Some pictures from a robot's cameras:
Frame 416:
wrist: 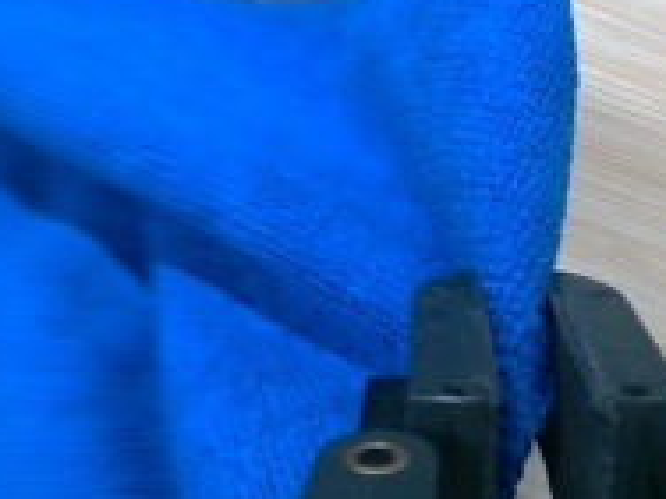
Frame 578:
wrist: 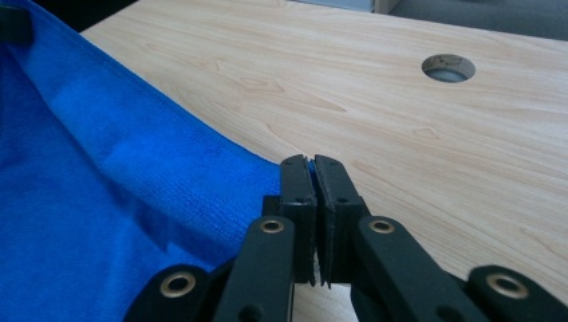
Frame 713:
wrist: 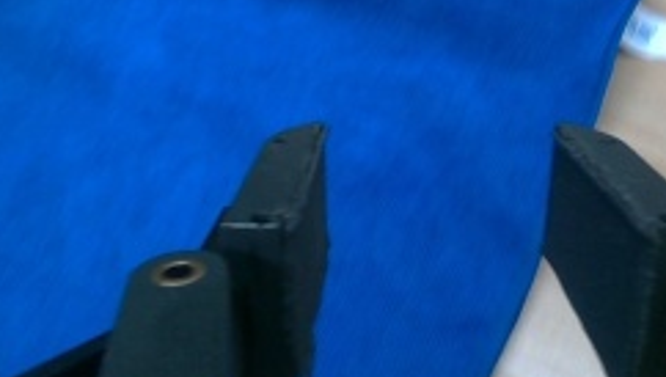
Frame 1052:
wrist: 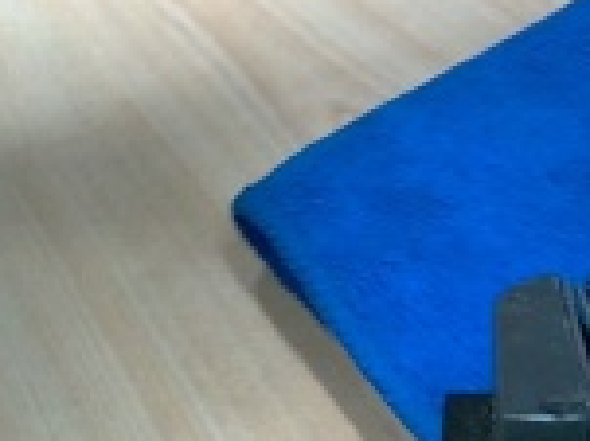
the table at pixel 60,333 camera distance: 201 millimeters
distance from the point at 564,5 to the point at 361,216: 90 millimeters
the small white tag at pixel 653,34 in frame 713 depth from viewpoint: 218 millimeters
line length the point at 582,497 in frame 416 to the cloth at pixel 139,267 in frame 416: 140 millimeters
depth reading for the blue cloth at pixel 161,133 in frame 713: 235 millimeters
